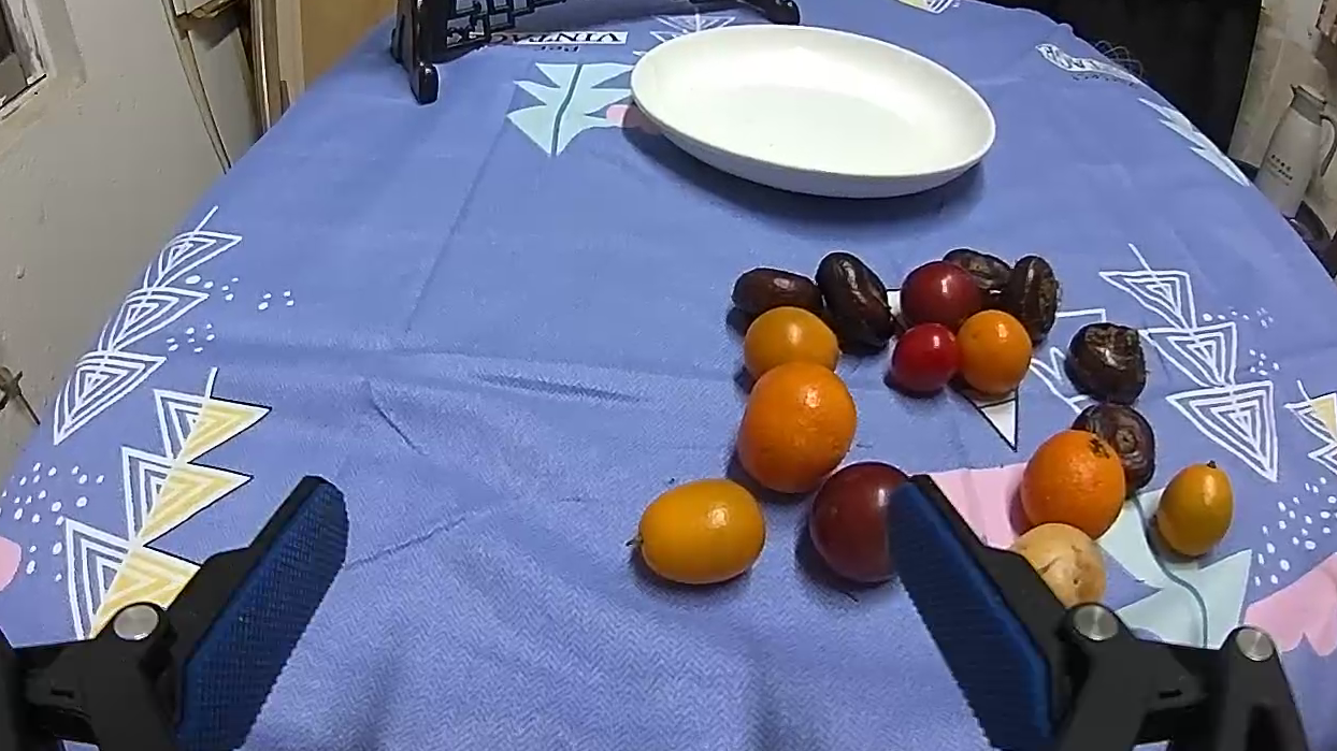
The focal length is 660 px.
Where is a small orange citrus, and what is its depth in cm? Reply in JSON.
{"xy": [800, 415], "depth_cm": 21.4}
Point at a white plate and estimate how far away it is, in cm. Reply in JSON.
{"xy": [794, 109], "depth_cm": 46.8}
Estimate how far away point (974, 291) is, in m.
0.273
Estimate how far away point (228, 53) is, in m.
1.337
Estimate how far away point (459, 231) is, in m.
0.369
